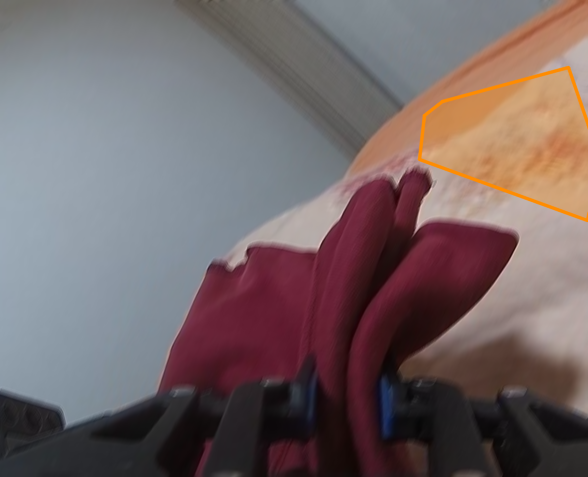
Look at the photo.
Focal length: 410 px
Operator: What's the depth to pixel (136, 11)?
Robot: 2.34 m
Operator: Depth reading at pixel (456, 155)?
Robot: 0.43 m
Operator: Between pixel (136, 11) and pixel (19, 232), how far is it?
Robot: 1.70 m
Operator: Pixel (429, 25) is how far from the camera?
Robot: 2.11 m
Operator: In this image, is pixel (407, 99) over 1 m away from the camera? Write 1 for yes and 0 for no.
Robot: 1
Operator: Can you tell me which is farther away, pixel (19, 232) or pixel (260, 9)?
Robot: pixel (260, 9)
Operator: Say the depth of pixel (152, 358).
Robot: 1.61 m
